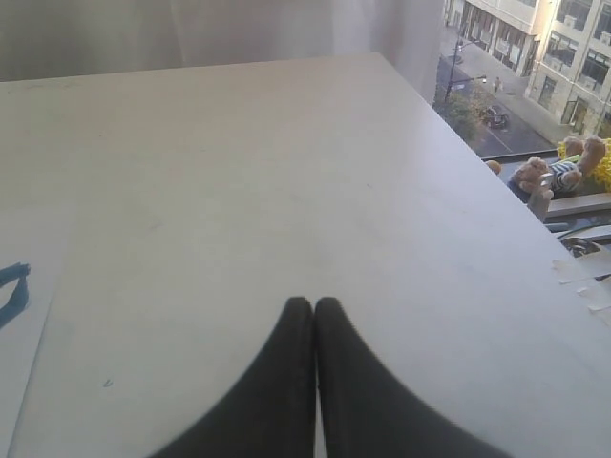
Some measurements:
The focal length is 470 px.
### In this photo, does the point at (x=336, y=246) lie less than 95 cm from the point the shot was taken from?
yep

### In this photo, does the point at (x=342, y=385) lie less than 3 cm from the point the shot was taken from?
nope

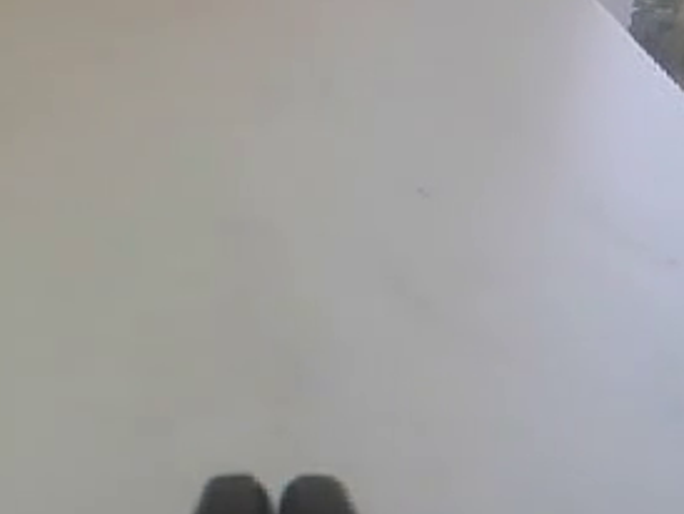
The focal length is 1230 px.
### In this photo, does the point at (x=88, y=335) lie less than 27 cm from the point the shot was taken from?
nope

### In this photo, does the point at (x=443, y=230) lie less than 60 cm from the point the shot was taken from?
yep

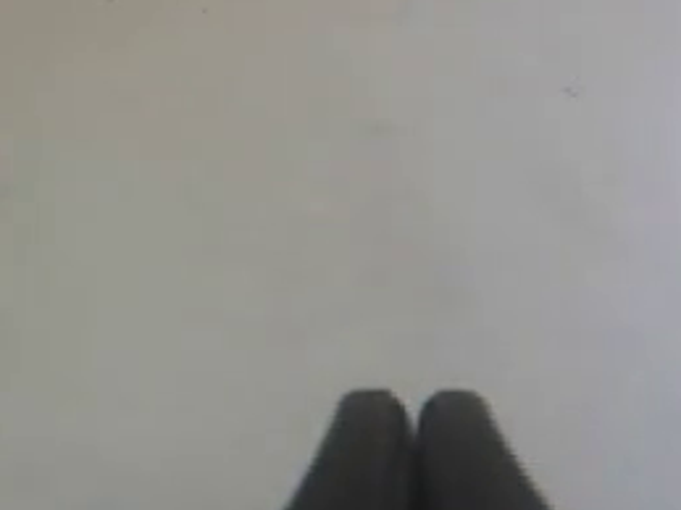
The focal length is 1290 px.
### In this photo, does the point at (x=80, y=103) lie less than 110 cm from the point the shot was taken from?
yep

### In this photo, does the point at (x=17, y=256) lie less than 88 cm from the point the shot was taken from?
yep

